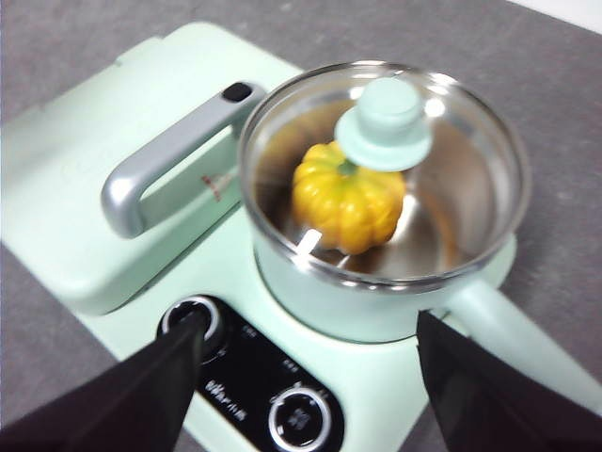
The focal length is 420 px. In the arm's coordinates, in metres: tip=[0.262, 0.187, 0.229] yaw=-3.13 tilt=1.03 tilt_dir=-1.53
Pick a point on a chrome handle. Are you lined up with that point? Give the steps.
Chrome handle: at (165, 155)
Going straight down, the gripper lands at: (319, 429)
Offset right in the picture ≈ -0.092 m
Offset up in the picture ≈ 0.141 m
Picture right, in the arm's axes = (cos(yaw), sin(yaw)) = (cos(-3.13), sin(-3.13)) = (-1.000, -0.012)
Picture up, in the arm's axes = (-sin(yaw), cos(yaw)) = (0.012, -1.000)
Move = offset right * picture right + offset up * picture up = -0.092 * (-1.000, -0.012) + 0.141 * (0.012, -1.000) = (0.094, -0.140) m
New position = tip + move = (0.262, 0.187) + (0.094, -0.140) = (0.356, 0.047) m
Length of the move = sqrt(0.094^2 + (-0.140)^2) = 0.169 m
Lined up (within 0.02 m)? 0.169 >= 0.02, so no
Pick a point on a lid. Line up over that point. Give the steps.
Lid: at (386, 180)
Going straight down, the gripper lands at: (319, 429)
Offset right in the picture ≈ 0.046 m
Offset up in the picture ≈ 0.139 m
Picture right, in the arm's axes = (cos(yaw), sin(yaw)) = (cos(-3.13), sin(-3.13)) = (-1.000, -0.012)
Picture up, in the arm's axes = (-sin(yaw), cos(yaw)) = (0.012, -1.000)
Move = offset right * picture right + offset up * picture up = 0.046 * (-1.000, -0.012) + 0.139 * (0.012, -1.000) = (-0.044, -0.140) m
New position = tip + move = (0.262, 0.187) + (-0.044, -0.140) = (0.218, 0.047) m
Length of the move = sqrt((-0.044)^2 + (-0.140)^2) = 0.147 m
Lined up before moving (within 0.02 m)? 0.147 >= 0.02, so no
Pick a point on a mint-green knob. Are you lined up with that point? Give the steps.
Mint-green knob: at (385, 123)
Going straight down, the gripper lands at: (319, 429)
Offset right in the picture ≈ 0.033 m
Offset up in the picture ≈ 0.107 m
Picture right, in the arm's axes = (cos(yaw), sin(yaw)) = (cos(-3.13), sin(-3.13)) = (-1.000, -0.012)
Picture up, in the arm's axes = (-sin(yaw), cos(yaw)) = (0.012, -1.000)
Move = offset right * picture right + offset up * picture up = 0.033 * (-1.000, -0.012) + 0.107 * (0.012, -1.000) = (-0.032, -0.107) m
New position = tip + move = (0.262, 0.187) + (-0.032, -0.107) = (0.230, 0.080) m
Length of the move = sqrt((-0.032)^2 + (-0.107)^2) = 0.112 m
Lined up (within 0.02 m)? 0.112 >= 0.02, so no
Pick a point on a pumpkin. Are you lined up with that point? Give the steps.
Pumpkin: at (347, 208)
Going straight down, the gripper lands at: (319, 429)
Offset right in the picture ≈ 0.019 m
Offset up in the picture ≈ 0.120 m
Picture right, in the arm's axes = (cos(yaw), sin(yaw)) = (cos(-3.13), sin(-3.13)) = (-1.000, -0.012)
Picture up, in the arm's axes = (-sin(yaw), cos(yaw)) = (0.012, -1.000)
Move = offset right * picture right + offset up * picture up = 0.019 * (-1.000, -0.012) + 0.120 * (0.012, -1.000) = (-0.018, -0.120) m
New position = tip + move = (0.262, 0.187) + (-0.018, -0.120) = (0.244, 0.067) m
Length of the move = sqrt((-0.018)^2 + (-0.120)^2) = 0.121 m
Lined up (within 0.02 m)? 0.121 >= 0.02, so no
